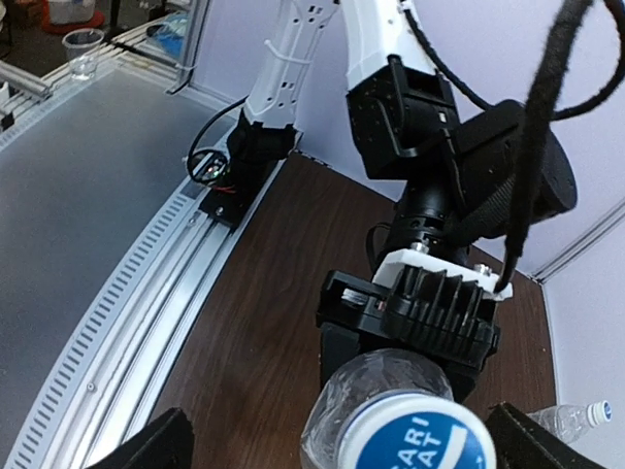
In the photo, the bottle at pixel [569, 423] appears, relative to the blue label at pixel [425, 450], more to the right.
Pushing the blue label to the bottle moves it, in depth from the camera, farther
